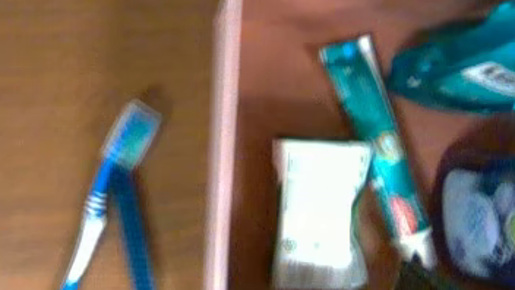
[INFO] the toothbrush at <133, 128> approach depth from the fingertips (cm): 19.3
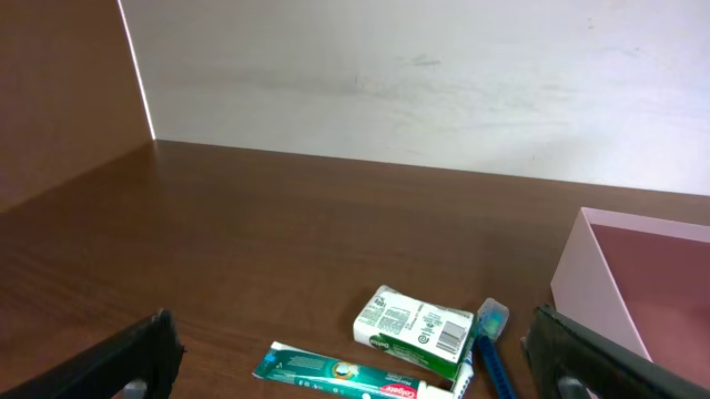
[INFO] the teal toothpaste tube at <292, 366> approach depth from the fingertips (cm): 11.6
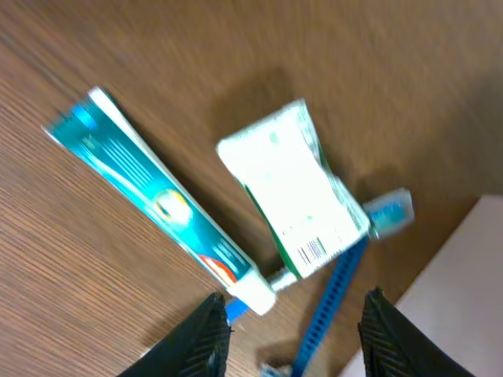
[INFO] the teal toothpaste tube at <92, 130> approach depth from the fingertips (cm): 9.7
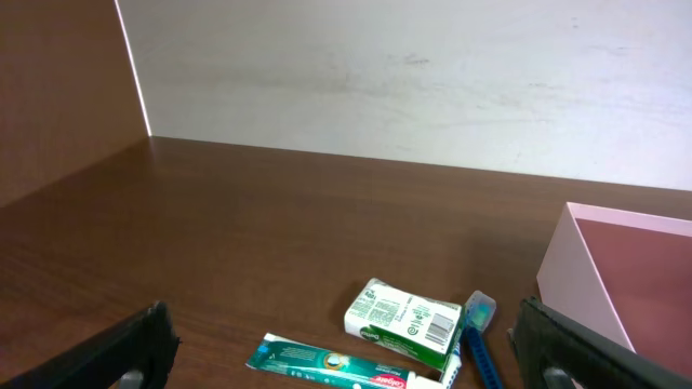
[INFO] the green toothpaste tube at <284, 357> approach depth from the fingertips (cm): 11.5
